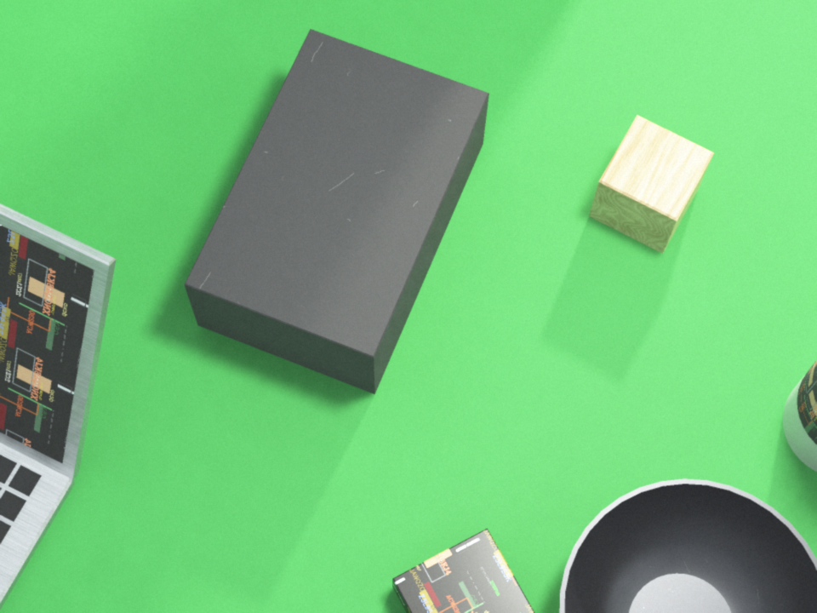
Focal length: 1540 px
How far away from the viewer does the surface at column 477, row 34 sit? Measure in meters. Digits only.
1.160
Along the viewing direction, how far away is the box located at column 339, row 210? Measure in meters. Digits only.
1.021
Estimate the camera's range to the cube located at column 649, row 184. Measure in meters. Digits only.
1.051
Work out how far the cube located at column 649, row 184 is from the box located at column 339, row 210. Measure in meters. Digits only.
0.214
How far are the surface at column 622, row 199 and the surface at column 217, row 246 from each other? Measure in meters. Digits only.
0.279
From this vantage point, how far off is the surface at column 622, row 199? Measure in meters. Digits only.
1.057
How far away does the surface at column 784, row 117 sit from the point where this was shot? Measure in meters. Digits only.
1.138
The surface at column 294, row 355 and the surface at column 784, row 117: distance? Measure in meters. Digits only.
0.406
